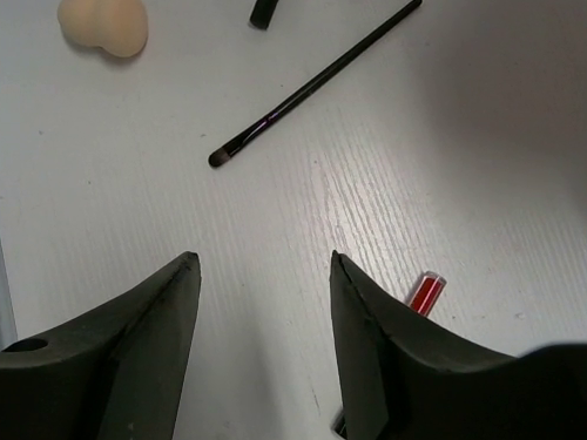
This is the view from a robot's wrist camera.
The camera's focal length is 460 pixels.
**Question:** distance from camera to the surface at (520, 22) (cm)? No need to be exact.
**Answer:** About 31 cm.

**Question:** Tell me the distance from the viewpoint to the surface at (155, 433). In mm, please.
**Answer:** About 101 mm.

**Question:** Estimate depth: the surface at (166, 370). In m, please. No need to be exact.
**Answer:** About 0.11 m.

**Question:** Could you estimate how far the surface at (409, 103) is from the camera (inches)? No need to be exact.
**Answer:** About 12 in.

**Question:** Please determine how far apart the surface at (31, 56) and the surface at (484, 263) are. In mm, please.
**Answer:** About 315 mm.

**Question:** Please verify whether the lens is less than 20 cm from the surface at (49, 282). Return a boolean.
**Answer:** False

